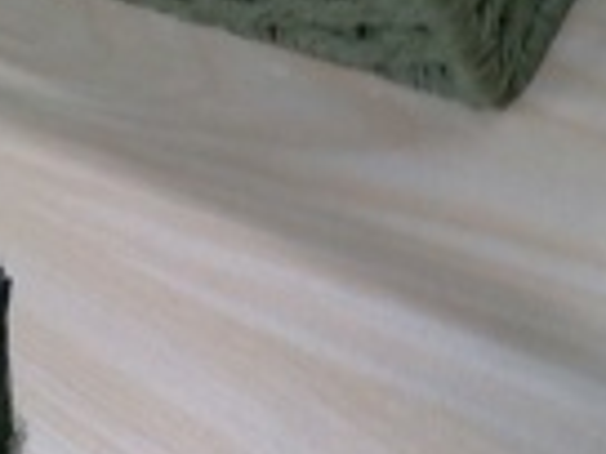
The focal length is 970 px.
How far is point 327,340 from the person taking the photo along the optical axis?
19.5 centimetres

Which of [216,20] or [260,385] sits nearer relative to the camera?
[260,385]

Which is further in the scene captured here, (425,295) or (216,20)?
(216,20)

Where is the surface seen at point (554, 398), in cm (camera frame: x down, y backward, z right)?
(3.0, -17.1, 4.3)

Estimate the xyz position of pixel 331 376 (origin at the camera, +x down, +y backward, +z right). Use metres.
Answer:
(0.030, -0.192, 0.005)

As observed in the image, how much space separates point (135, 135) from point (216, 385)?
0.072 meters

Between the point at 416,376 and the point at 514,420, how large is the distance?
2.0 cm

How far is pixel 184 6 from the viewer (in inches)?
9.35

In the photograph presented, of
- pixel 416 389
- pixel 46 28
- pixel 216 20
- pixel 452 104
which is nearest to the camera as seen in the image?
pixel 416 389

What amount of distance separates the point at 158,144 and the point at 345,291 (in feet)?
0.224

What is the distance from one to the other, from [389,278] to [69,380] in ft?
0.264

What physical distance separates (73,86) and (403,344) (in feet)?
0.411

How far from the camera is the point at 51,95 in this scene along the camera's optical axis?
0.862 ft

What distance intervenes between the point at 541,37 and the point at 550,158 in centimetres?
2.4

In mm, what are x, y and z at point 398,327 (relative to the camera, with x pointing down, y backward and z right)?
(20, -189, 18)

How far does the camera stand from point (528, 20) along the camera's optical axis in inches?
7.39

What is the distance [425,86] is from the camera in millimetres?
204

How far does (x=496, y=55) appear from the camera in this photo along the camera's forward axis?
185mm

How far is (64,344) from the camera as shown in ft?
0.741

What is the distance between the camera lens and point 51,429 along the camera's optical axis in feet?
0.714

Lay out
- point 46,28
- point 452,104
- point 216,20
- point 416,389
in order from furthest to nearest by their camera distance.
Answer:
point 46,28 → point 216,20 → point 452,104 → point 416,389

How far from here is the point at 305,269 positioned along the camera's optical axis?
0.204 metres
